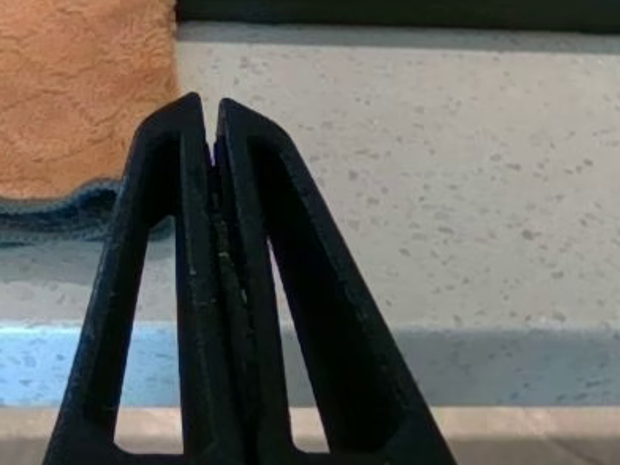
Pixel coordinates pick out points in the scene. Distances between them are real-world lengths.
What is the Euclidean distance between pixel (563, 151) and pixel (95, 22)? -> 0.169 metres
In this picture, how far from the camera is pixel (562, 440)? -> 1.380 metres
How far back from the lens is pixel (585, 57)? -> 0.423 metres
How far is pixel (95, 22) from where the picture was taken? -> 0.362 metres
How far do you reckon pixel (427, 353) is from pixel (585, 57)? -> 0.166 metres
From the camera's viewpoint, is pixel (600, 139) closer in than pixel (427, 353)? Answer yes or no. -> no
